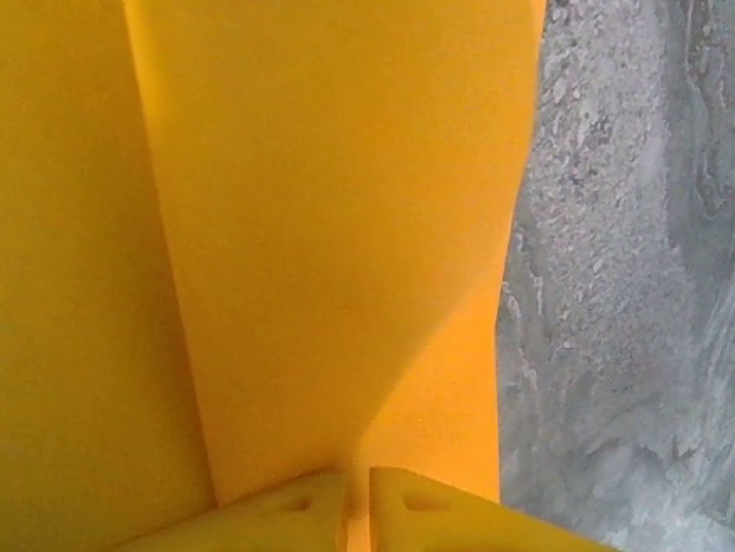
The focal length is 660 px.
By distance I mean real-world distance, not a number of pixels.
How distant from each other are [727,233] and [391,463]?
15.4cm

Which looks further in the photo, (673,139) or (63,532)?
(673,139)

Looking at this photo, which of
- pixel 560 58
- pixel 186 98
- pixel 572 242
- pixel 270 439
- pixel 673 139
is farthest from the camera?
pixel 673 139

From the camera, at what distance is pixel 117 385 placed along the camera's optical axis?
0.210 ft

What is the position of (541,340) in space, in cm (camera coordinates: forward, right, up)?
(13.1, 3.4, -1.2)

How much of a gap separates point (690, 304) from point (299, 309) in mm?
157

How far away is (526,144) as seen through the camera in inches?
4.14

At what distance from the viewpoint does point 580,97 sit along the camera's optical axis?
0.114m

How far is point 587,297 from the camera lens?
141 mm

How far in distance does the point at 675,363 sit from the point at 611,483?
4.2 centimetres

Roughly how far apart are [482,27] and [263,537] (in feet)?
0.228

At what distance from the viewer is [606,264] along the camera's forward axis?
0.143 m

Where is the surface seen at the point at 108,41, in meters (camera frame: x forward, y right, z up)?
(0.055, -0.022, 0.020)

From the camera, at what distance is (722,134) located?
0.577ft

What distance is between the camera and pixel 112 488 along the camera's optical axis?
6.7 centimetres

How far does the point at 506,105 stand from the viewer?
0.322ft

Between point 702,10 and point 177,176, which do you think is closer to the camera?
point 177,176

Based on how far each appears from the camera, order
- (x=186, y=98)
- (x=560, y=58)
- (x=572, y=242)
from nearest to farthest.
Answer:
1. (x=186, y=98)
2. (x=560, y=58)
3. (x=572, y=242)

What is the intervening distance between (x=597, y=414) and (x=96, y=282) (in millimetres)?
139

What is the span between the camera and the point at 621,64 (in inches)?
4.80

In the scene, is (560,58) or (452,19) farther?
(560,58)

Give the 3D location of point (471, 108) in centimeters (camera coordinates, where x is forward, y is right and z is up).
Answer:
(9.3, 1.5, 2.3)
